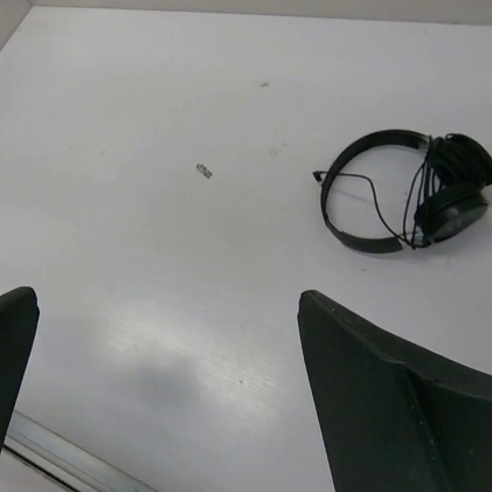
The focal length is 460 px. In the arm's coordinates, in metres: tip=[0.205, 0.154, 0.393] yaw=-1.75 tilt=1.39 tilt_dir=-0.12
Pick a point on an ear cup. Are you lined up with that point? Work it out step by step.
Ear cup: pixel (457, 207)
Spot straight below the gripper: (296, 431)
Error right in the image ≈ 0.188 m
Error up in the image ≈ 0.193 m
Image right, in the arm's axes = (cos(yaw), sin(yaw)) = (cos(-1.75), sin(-1.75)) = (-0.178, -0.984)
Image up, in the arm's axes = (-sin(yaw), cos(yaw)) = (0.984, -0.178)
Move = error right × image right + error up × image up = 0.188 × (-0.178, -0.984) + 0.193 × (0.984, -0.178) = (0.156, -0.219) m
New position = tip + move = (0.205, 0.154) + (0.156, -0.219) = (0.361, -0.065) m
Distance to move = √(0.156² + (-0.219)²) = 0.269 m
Lined up (within 0.02 m)? 0.269 ≥ 0.02, so no
